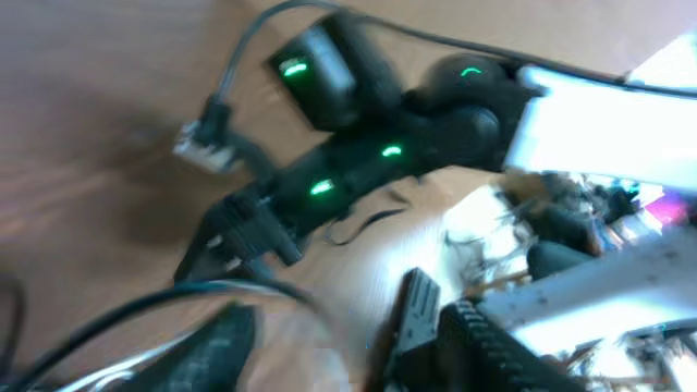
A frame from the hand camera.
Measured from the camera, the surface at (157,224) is 39 centimeters away.
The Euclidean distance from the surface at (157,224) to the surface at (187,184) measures 7 centimeters.
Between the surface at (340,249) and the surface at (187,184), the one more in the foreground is the surface at (187,184).
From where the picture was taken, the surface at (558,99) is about 21 centimeters away.
